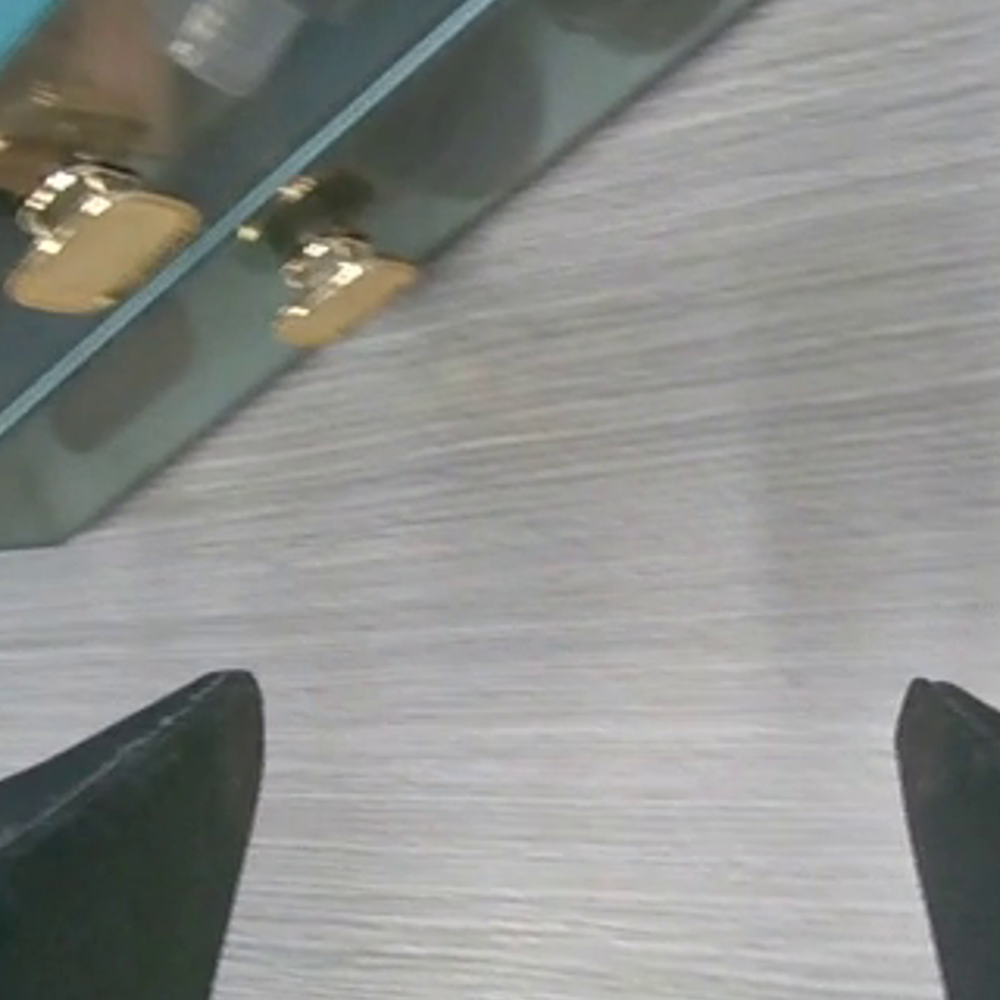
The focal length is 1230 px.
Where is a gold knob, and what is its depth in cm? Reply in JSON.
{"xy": [101, 232], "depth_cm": 24.0}
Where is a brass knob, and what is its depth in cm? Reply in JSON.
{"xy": [335, 279], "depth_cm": 30.9}
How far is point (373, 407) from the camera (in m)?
0.366
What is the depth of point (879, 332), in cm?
30.2
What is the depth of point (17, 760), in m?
0.444
